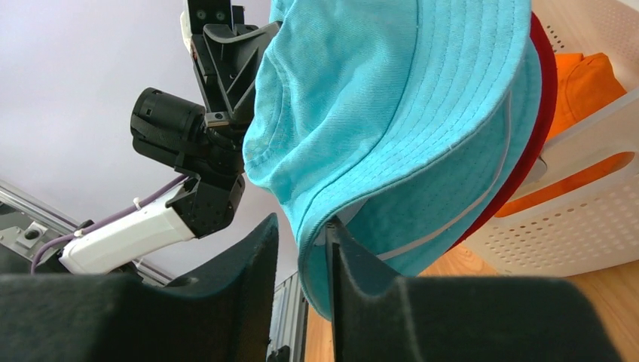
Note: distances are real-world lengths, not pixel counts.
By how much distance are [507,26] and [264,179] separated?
5.23 inches

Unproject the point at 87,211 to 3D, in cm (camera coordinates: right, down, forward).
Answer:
(-57.0, 8.1, 79.9)

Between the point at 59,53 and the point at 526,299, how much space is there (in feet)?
2.62

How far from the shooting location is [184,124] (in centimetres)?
32.6

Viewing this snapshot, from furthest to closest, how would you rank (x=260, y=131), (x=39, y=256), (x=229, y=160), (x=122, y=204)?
1. (x=122, y=204)
2. (x=39, y=256)
3. (x=229, y=160)
4. (x=260, y=131)

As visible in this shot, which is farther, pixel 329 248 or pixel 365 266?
pixel 329 248

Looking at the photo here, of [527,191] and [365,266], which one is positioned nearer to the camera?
[365,266]

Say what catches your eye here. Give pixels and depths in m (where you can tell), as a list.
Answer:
- red hat [542, 115]
- white perforated basket [573, 227]: 0.292 m
- orange hat [588, 75]: 0.371 m

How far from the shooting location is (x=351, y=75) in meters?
0.15

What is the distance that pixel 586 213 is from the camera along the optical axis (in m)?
0.28

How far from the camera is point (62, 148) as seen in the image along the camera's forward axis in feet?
2.33

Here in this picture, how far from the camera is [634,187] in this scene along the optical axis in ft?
0.84

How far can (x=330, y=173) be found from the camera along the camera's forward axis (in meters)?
0.15

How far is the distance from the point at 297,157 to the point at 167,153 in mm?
232

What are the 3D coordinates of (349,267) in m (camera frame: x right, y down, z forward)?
(0.009, 0.023, 0.084)

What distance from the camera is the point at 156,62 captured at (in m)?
0.60

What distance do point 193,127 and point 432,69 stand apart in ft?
0.85

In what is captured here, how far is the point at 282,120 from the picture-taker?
0.18 m
